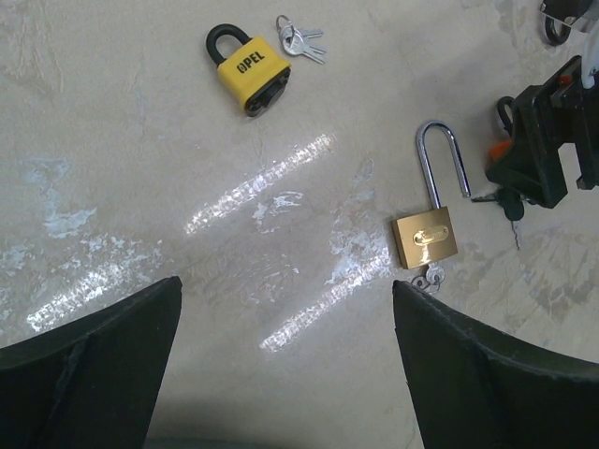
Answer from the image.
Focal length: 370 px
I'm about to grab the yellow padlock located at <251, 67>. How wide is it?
5 centimeters.

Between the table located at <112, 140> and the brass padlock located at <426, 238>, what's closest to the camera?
The table.

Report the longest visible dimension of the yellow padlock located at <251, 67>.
7 centimeters.

